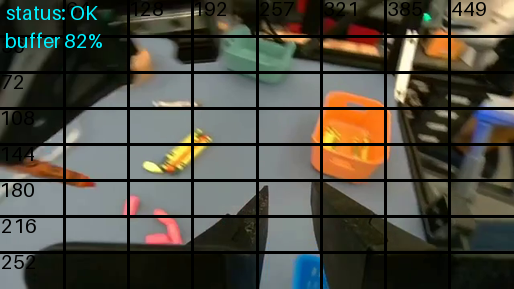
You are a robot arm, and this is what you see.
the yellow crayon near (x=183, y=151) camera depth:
40.4cm
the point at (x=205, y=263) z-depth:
3.5cm
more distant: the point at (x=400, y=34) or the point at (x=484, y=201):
the point at (x=484, y=201)
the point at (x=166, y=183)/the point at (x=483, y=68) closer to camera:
the point at (x=166, y=183)
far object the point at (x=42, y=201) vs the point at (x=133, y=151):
the point at (x=133, y=151)
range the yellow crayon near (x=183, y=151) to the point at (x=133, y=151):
7.8cm
